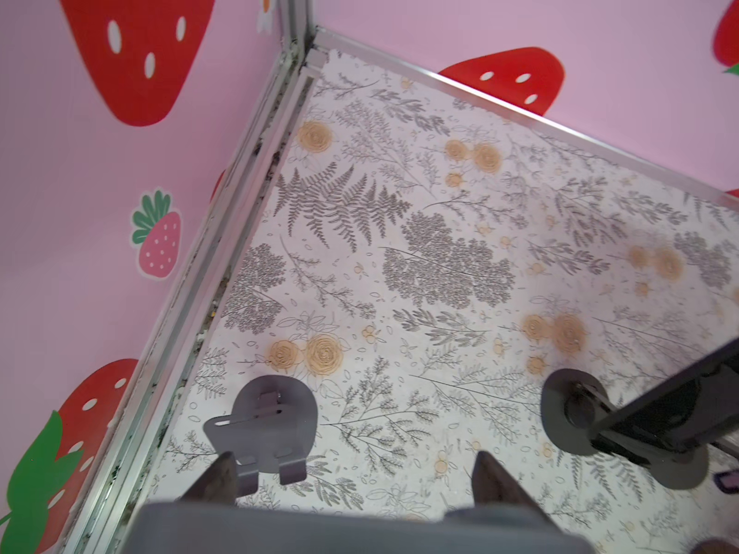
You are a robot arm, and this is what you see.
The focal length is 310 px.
the point at (95, 449) depth from viewpoint = 291 mm
farther target (the point at (610, 484), the point at (669, 94)) = The point at (669, 94)
lens-to-point at (443, 340) distance = 341 mm
lens-to-point at (8, 51) distance = 145 mm
spatial distance the point at (669, 94) to the point at (443, 340) = 383 mm
point-to-point distance the point at (610, 484)–the point at (8, 51) = 557 mm
